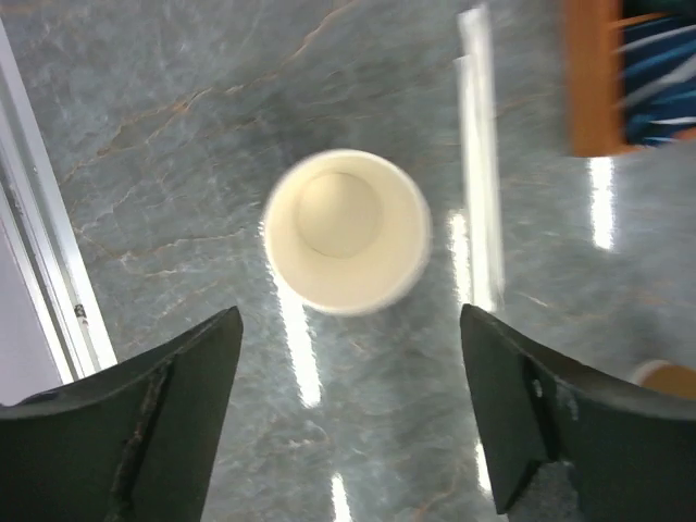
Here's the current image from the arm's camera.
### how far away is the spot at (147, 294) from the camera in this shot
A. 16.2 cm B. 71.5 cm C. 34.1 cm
C

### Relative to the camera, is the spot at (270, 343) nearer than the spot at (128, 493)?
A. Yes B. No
B

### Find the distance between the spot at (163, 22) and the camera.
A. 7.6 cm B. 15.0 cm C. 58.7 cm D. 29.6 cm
D

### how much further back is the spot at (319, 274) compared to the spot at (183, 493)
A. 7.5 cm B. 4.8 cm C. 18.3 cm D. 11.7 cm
C

